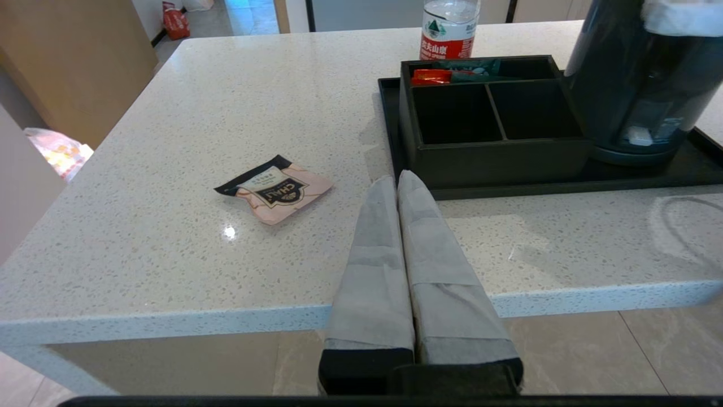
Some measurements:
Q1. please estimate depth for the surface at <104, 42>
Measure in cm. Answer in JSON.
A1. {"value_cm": 205.3}

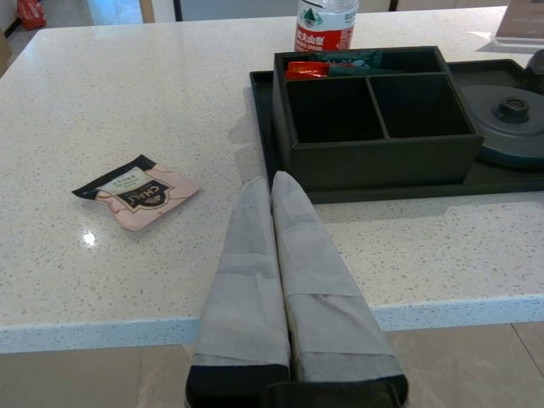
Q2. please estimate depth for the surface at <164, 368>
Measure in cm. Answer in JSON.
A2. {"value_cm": 111.7}

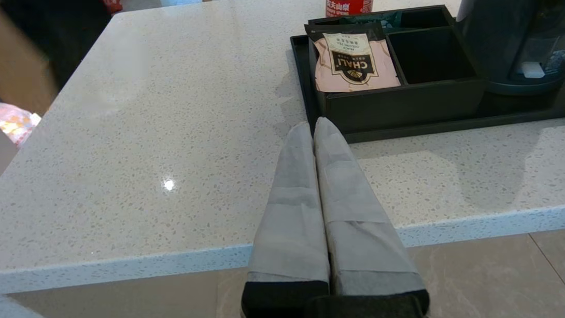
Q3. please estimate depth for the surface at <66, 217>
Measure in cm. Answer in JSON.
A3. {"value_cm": 34.1}

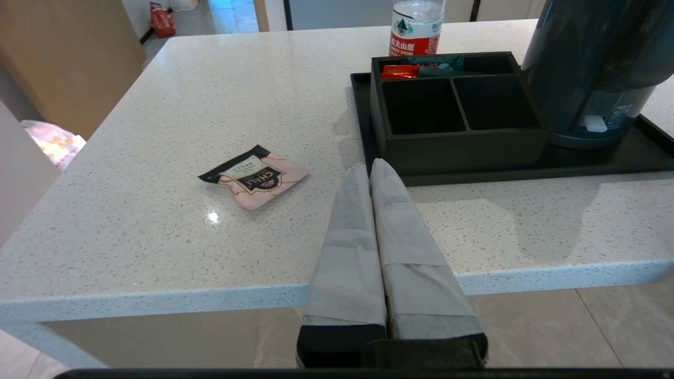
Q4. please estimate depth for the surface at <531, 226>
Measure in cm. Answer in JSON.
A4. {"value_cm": 33.3}

